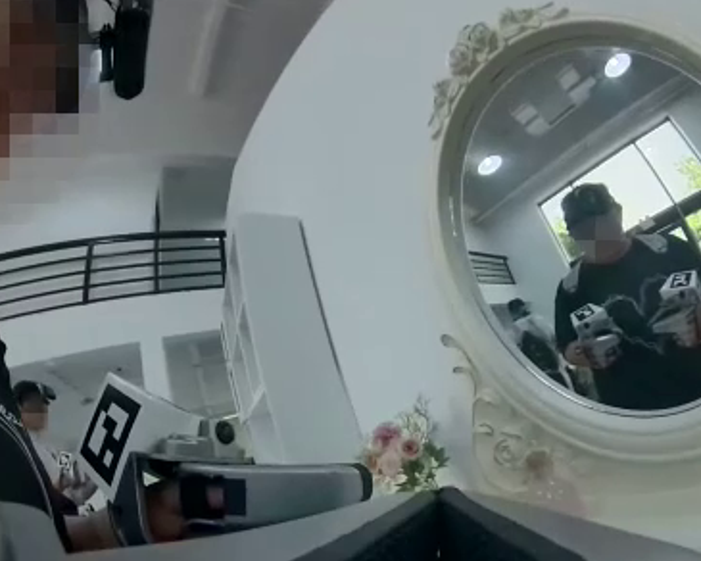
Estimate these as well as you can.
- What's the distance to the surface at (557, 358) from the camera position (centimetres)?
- 33.2 centimetres.
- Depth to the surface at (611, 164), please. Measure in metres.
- 0.290 metres.
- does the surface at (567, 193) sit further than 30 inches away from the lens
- No.
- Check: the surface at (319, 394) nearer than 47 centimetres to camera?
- No.
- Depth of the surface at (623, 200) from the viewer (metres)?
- 0.276 metres.
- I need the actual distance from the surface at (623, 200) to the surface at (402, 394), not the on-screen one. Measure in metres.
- 0.578 metres.
